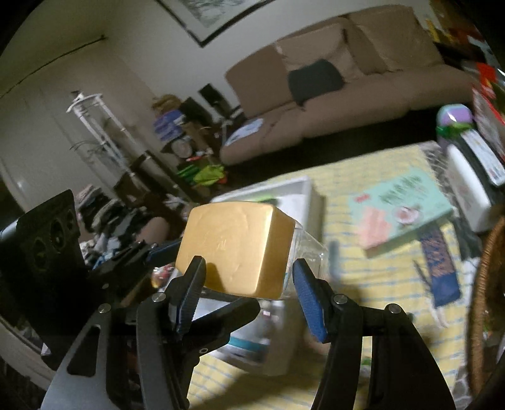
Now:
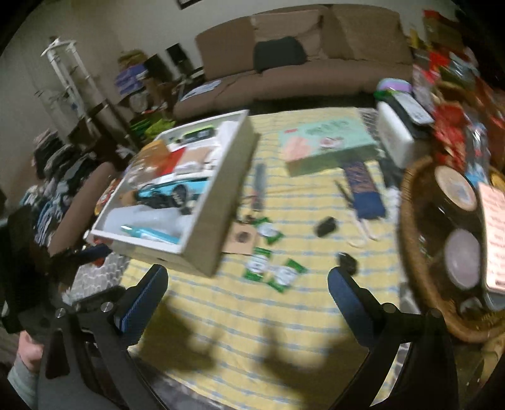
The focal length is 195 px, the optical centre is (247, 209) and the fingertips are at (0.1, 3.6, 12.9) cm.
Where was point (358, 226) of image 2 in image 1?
[433, 314]
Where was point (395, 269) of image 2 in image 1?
[458, 355]
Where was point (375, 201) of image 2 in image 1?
[452, 284]
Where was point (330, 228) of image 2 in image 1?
[408, 319]
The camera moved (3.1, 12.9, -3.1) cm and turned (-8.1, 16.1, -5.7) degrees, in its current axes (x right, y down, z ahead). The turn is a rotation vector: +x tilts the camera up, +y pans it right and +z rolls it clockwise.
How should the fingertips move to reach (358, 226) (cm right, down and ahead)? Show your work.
Match in image 1: (433, 314)
Lens distortion: too large to triangulate
Depth ≈ 28.0 cm
Right of the camera ≈ 18.0 cm
Down from the camera ≈ 2.7 cm
From the fingertips = (right, down, depth) − fingertips = (18.0, 2.7, 28.0) − (0.1, 3.6, 12.9) = (17.9, -0.9, 15.1) cm
Between the fingers? no
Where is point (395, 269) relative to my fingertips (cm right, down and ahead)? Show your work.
Match in image 1: (458, 355)
Lens distortion: too large to triangulate
Depth ≈ 21.3 cm
Right of the camera ≈ 21.4 cm
Down from the camera ≈ 8.8 cm
From the fingertips = (right, down, depth) − fingertips = (21.4, 8.8, 21.3) − (0.1, 3.6, 12.9) = (21.3, 5.2, 8.4) cm
Between the fingers? no
